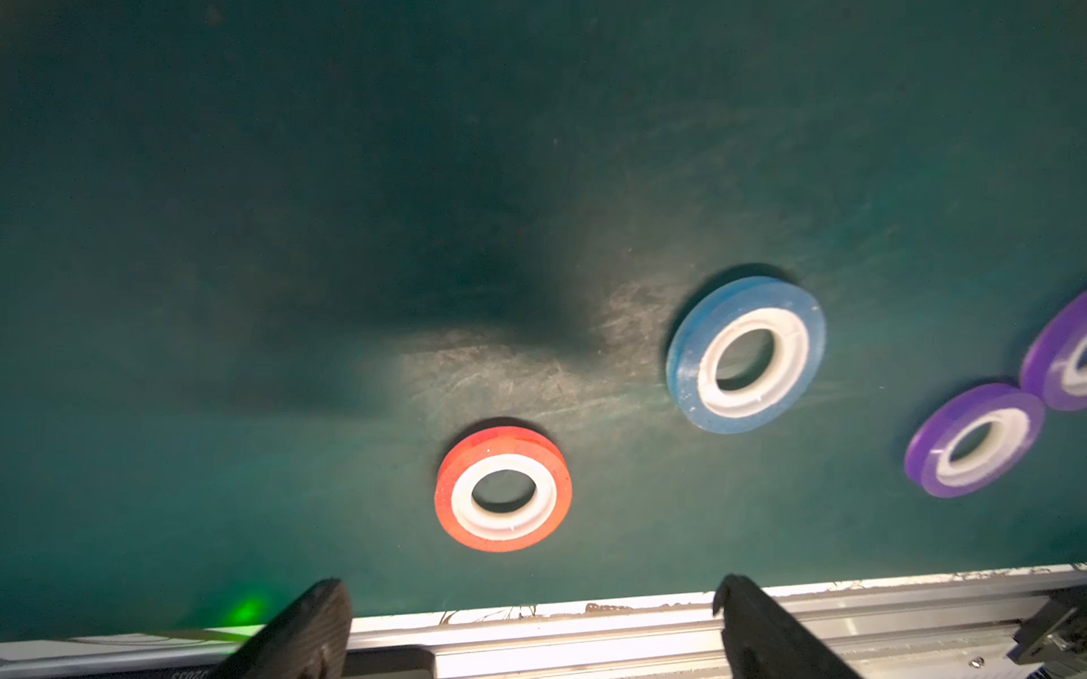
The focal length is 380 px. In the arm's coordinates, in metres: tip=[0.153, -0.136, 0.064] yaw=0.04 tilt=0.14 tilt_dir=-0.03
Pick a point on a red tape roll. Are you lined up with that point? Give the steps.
Red tape roll: pixel (496, 448)
Going straight down, the gripper lands at: (518, 441)
Error right in the image: about -0.008 m
Error up in the image: about -0.003 m
Image right, in the arm's axes = (cos(yaw), sin(yaw)) = (cos(0.04), sin(0.04)) = (0.999, 0.040)
Image up, in the arm's axes = (-sin(yaw), cos(yaw)) = (-0.040, 0.999)
Move = error right * image right + error up * image up = -0.008 * (0.999, 0.040) + (-0.003) * (-0.040, 0.999) = (-0.008, -0.003) m
New position = tip + move = (0.153, -0.136) + (-0.008, -0.003) = (0.145, -0.139) m
Distance to move = sqrt((-0.008)^2 + (-0.003)^2) = 0.009 m
Lined up (within 0.02 m)? 0.009 < 0.02, so yes
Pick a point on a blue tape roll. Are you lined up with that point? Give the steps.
Blue tape roll: pixel (756, 303)
Going straight down, the gripper lands at: (518, 441)
Error right in the image: about 0.079 m
Error up in the image: about 0.046 m
Image right, in the arm's axes = (cos(yaw), sin(yaw)) = (cos(0.04), sin(0.04)) = (0.999, 0.040)
Image up, in the arm's axes = (-sin(yaw), cos(yaw)) = (-0.040, 0.999)
Move = error right * image right + error up * image up = 0.079 * (0.999, 0.040) + 0.046 * (-0.040, 0.999) = (0.077, 0.049) m
New position = tip + move = (0.153, -0.136) + (0.077, 0.049) = (0.230, -0.087) m
Distance to move = sqrt(0.077^2 + 0.049^2) = 0.091 m
Lined up (within 0.02 m)? 0.091 >= 0.02, so no
